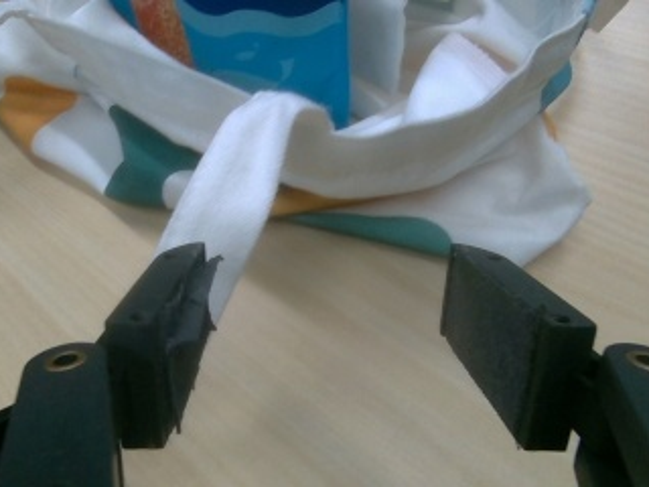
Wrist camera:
Input: In terms of distance to the camera, which is greater: pixel [564, 197] or pixel [380, 380]?
Output: It's pixel [564, 197].
Input: What distance is pixel [1, 348] from the camera at? Give it in centimetres.
Output: About 17.8 cm from the camera.
Input: Depth of pixel [321, 279] from the viewer? Give it in centimetres.
Output: Around 20.0 cm.
Input: Depth reading at pixel [309, 25]? Give it in centimetres.
Output: Close to 19.2 cm.
Input: Camera distance of pixel [228, 317]? Give it in centimetres.
Output: It's roughly 18.8 cm from the lens.
Input: For this image, determine the depth of pixel [220, 51]. Give it in centimetres.
Output: Around 20.2 cm.
